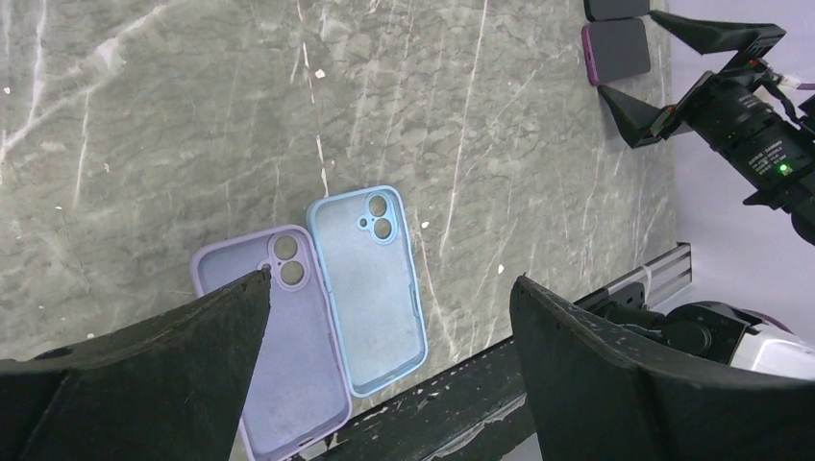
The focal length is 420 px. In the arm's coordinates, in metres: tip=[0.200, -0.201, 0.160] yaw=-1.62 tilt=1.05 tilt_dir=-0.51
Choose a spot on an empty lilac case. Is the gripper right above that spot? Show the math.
Empty lilac case: pixel (298, 375)
Going straight down, the gripper lands at: (254, 259)
Gap right in the picture ~ 0.033 m
Gap up in the picture ~ -0.081 m
Picture right, in the arm's axes = (cos(yaw), sin(yaw)) = (cos(-1.62), sin(-1.62)) = (-0.049, -0.999)
Picture up, in the arm's axes = (-sin(yaw), cos(yaw)) = (0.999, -0.049)
Move = gap right * picture right + gap up * picture up = 0.033 * (-0.049, -0.999) + (-0.081) * (0.999, -0.049) = (-0.083, -0.029) m
Goal = tip + move = (0.200, -0.201) + (-0.083, -0.029) = (0.117, -0.230) m
Length of the move = sqrt((-0.083)**2 + (-0.029)**2) = 0.088 m
Lined up (within 0.02 m)? 0.088 >= 0.02, so no
